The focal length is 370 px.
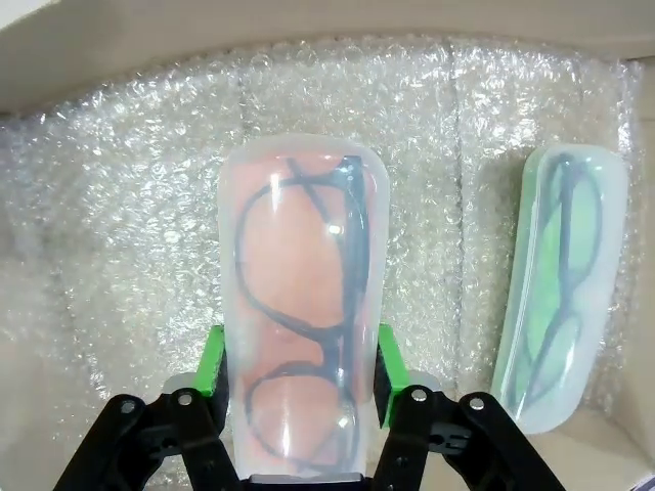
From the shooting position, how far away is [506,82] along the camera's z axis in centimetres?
15.2

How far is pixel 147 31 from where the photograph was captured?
9.8 centimetres

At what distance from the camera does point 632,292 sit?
6.93 inches

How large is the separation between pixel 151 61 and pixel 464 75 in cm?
13.8

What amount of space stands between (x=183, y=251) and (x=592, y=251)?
0.658 ft

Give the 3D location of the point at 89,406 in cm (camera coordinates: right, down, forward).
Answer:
(-13.8, 8.9, 17.0)

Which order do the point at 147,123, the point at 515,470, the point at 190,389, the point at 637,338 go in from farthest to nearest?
the point at 637,338, the point at 147,123, the point at 190,389, the point at 515,470

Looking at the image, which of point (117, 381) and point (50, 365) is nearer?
point (50, 365)

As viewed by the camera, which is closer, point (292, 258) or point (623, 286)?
point (292, 258)

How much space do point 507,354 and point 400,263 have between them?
0.077 metres

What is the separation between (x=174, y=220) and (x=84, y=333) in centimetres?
8.8

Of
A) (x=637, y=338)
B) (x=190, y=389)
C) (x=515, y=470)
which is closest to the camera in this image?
(x=515, y=470)

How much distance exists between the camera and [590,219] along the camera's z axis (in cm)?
14.9

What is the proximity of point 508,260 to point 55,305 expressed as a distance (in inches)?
9.43

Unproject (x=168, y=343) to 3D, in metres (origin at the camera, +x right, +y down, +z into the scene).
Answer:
(-0.084, 0.047, 0.178)

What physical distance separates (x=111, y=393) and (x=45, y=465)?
0.166 meters

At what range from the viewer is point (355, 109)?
0.151 meters

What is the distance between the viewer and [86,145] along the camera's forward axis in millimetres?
144

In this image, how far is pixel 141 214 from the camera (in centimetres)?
15.8

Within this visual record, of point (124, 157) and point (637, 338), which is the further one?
point (637, 338)

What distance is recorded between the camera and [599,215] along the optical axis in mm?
149

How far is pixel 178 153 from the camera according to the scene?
5.96 inches

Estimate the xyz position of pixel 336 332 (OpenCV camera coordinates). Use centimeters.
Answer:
(0.3, 2.8, 12.9)
